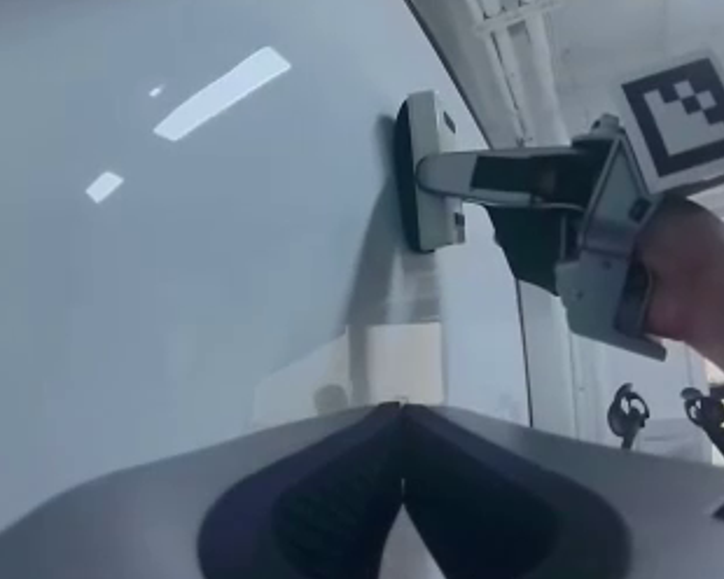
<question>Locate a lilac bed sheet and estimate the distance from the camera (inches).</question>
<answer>I can't see the lilac bed sheet here.</answer>
